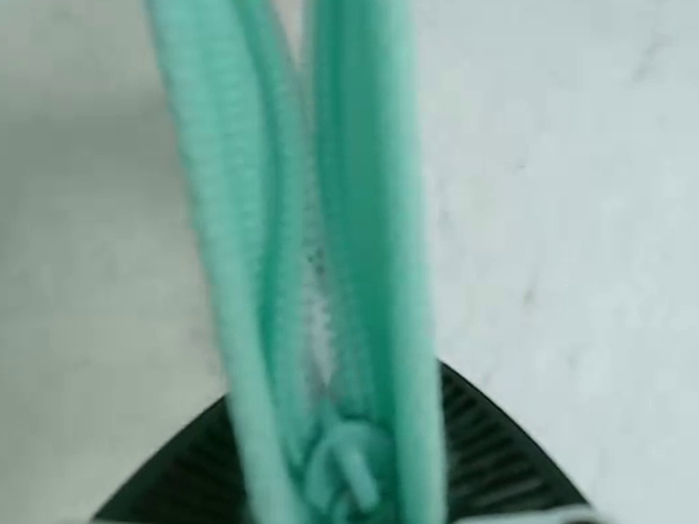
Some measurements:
depth to pixel (612, 55) = 0.238 m
pixel (579, 368) distance from viewpoint = 0.250 m
depth to pixel (683, 120) = 0.242 m
lens-to-pixel (150, 27) distance = 0.228 m
Euclidean distance pixel (612, 55) to pixel (124, 139) = 0.192 m
